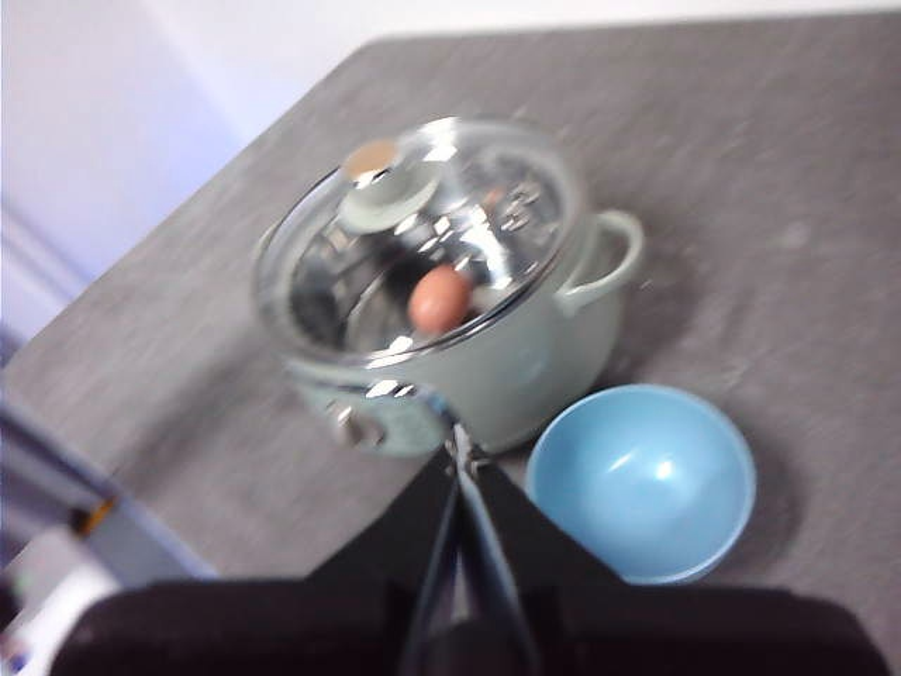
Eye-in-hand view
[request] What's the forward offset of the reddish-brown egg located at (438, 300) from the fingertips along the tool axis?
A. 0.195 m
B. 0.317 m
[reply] B.
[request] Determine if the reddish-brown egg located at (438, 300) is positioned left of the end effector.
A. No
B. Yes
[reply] B.
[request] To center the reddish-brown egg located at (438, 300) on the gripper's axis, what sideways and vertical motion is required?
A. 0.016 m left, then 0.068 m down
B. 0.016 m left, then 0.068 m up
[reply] A.
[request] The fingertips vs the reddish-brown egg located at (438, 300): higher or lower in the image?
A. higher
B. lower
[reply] B.
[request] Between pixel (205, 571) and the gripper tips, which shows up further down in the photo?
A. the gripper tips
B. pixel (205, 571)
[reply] B.
